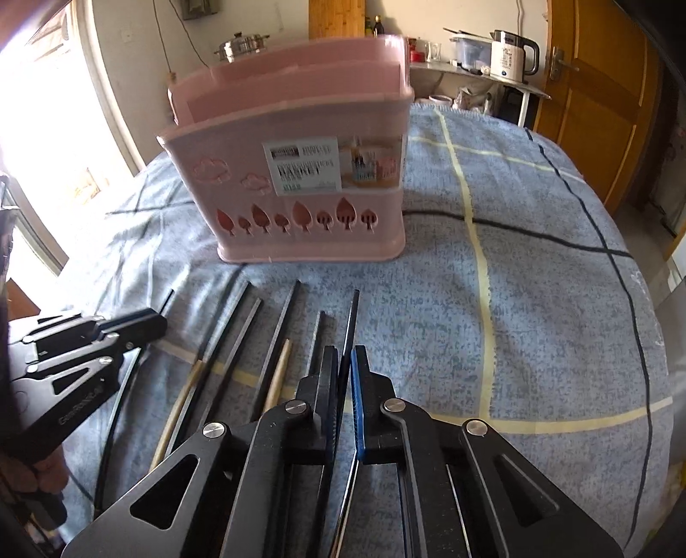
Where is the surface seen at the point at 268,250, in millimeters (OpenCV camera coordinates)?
(-52, -27, 183)

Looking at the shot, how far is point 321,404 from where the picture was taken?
3.01 inches

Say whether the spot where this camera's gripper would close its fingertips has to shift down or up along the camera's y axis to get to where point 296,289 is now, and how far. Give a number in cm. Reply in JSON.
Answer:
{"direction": "up", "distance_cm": 3.6}

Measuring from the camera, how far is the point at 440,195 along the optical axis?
0.21 meters

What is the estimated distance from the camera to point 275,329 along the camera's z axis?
0.15 metres

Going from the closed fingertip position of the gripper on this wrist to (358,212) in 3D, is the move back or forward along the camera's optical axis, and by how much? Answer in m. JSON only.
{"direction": "forward", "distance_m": 0.024}

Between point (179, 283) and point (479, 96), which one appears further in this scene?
point (479, 96)

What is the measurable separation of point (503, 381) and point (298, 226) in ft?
0.51

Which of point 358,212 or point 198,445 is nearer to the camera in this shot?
point 198,445

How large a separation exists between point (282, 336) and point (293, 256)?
2.38 inches

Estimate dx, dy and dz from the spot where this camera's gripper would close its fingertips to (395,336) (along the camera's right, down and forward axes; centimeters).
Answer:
(2.9, -1.0, 1.3)

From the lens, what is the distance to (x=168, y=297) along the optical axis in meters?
0.17

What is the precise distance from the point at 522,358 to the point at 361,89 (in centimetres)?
18.1

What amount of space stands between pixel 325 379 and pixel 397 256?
0.11 metres

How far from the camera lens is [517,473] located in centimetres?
4.1

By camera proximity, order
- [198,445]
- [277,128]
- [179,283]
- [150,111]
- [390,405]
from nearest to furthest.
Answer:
1. [198,445]
2. [390,405]
3. [277,128]
4. [179,283]
5. [150,111]

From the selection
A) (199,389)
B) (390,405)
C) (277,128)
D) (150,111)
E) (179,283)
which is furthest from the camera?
(150,111)

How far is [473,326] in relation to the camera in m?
0.14

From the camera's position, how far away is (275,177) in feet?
0.44

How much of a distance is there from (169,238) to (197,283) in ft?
0.28

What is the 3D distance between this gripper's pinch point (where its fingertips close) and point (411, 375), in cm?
3.6

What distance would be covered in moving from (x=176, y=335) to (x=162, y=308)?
3.1 cm

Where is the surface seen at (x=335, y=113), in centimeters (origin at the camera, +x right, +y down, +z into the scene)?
(-0.3, -8.0, 10.1)

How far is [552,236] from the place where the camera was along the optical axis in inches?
6.82

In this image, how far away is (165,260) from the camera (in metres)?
0.20

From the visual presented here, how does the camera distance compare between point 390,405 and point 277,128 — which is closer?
point 390,405

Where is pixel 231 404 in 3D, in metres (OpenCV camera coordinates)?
(-0.061, 0.064, 0.128)
